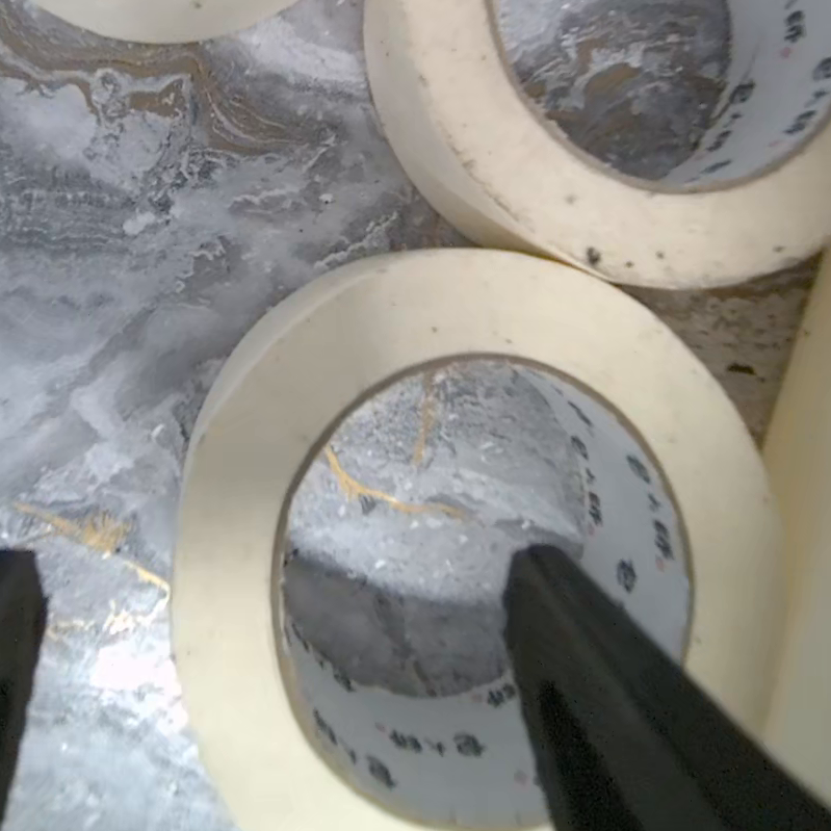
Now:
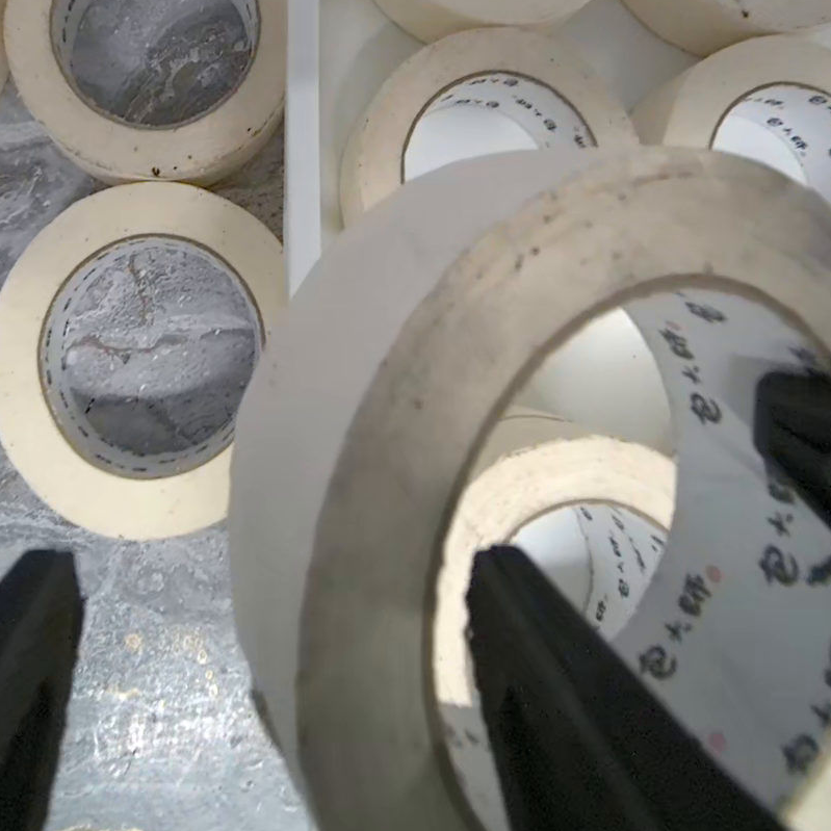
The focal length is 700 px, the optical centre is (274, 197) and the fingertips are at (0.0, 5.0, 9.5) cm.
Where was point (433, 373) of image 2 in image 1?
out of view
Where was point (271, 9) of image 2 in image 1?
out of view
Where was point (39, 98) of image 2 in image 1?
[430, 33]
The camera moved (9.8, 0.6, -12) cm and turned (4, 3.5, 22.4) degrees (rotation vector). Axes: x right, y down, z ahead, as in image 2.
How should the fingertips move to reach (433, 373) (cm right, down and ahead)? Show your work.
Match in image 1: out of view, so can't triangulate
Depth by eye ≈ 9.2 cm
Right of the camera = (x − centre x) × depth / focal length = (433 − 274) × 9.2 / 700 = 2.1 cm
Down from the camera = (y − centre y) × depth / focal length = (373 − 197) × 9.2 / 700 = 2.3 cm
From the fingertips = (right, down, depth) − fingertips = (2.1, 2.3, 9.2) − (0.0, 5.0, 9.5) = (2.1, -2.7, -0.3) cm
Would the fingertips close on that exact spot? no
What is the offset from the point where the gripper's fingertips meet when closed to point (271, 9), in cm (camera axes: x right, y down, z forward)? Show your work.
Match in image 1: out of view, so can't triangulate
Depth by eye ≈ 27.1 cm
Right of the camera ≈ -0.1 cm
Down from the camera ≈ -6.8 cm
From the fingertips = (right, down, depth) − fingertips = (-0.1, -6.8, 27.1) − (0.0, 5.0, 9.5) = (-0.1, -11.8, 17.6) cm
Would the fingertips close on that exact spot? no
